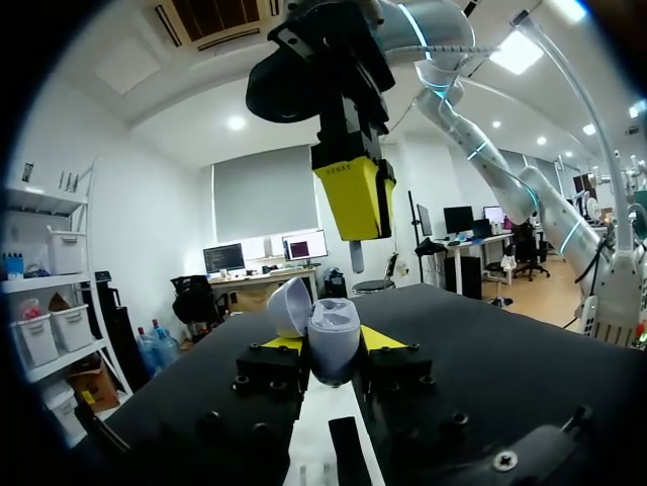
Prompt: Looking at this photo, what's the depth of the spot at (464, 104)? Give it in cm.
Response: ~185.2 cm

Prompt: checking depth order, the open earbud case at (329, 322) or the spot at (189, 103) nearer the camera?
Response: the open earbud case at (329, 322)

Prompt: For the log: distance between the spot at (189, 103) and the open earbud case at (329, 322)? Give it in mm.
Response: ~2265 mm

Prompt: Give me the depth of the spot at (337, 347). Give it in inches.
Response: ~3.5 in

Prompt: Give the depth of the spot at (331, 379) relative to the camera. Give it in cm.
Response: ~9.0 cm

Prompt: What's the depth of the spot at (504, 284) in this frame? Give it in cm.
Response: ~214.5 cm

